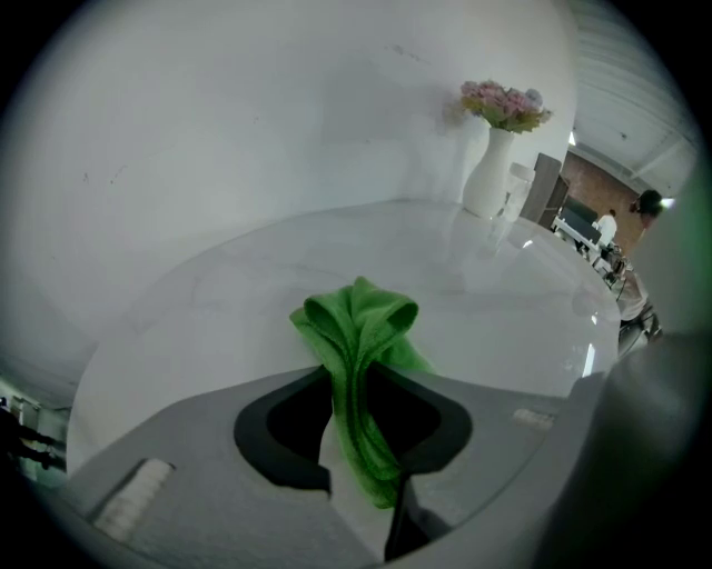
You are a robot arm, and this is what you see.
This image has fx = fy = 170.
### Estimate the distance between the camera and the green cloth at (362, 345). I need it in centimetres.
10.0 centimetres.

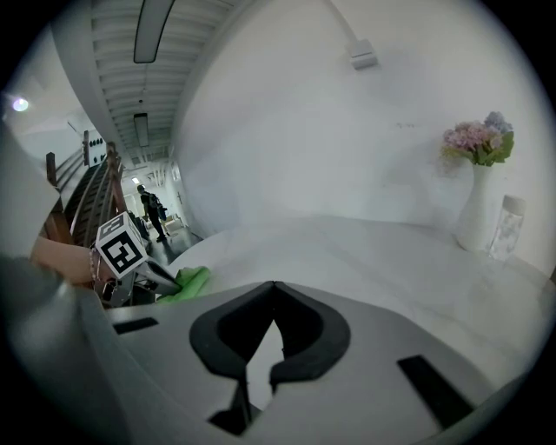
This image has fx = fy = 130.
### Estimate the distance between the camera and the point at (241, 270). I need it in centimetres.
30.8 centimetres.

